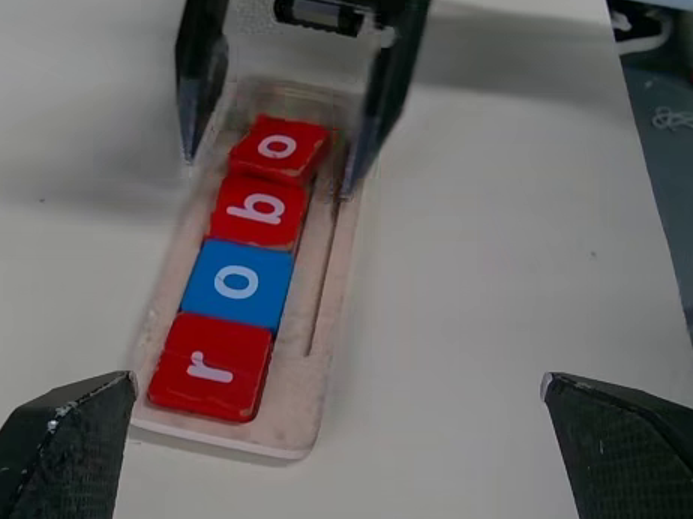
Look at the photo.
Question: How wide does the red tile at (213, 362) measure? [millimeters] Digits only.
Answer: 31

